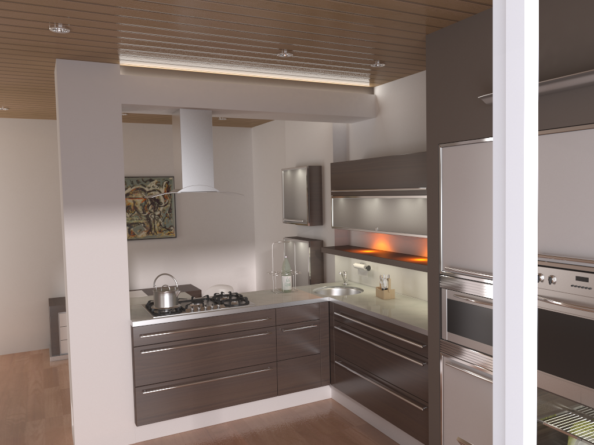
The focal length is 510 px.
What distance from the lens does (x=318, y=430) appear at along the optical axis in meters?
3.85

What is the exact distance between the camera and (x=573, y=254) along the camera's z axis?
7.48ft

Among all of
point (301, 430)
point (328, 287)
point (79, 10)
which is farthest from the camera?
point (328, 287)

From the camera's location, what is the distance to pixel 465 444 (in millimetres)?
2294

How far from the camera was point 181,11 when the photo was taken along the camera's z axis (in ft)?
8.44

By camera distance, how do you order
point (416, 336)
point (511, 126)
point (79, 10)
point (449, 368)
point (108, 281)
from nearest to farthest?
1. point (511, 126)
2. point (79, 10)
3. point (449, 368)
4. point (416, 336)
5. point (108, 281)

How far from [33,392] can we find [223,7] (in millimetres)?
3999

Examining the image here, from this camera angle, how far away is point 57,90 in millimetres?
3468

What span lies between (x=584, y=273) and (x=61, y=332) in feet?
17.2

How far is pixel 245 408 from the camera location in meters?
4.10

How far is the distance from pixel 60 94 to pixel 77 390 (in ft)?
6.57

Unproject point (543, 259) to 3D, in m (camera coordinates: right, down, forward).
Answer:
(1.16, 0.17, 2.41)

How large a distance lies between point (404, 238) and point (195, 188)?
1743 mm

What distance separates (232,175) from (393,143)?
126 inches

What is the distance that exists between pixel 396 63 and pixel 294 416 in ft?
9.27

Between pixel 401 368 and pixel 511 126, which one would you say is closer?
pixel 511 126

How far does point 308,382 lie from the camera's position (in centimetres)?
426

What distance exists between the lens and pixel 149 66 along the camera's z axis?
365 cm

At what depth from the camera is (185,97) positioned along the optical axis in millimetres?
3778

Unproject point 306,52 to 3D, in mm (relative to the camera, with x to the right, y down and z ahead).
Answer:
(63, -1114, 3367)

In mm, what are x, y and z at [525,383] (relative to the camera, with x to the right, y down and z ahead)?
(234, 164, 525)

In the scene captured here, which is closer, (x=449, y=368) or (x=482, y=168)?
(x=482, y=168)
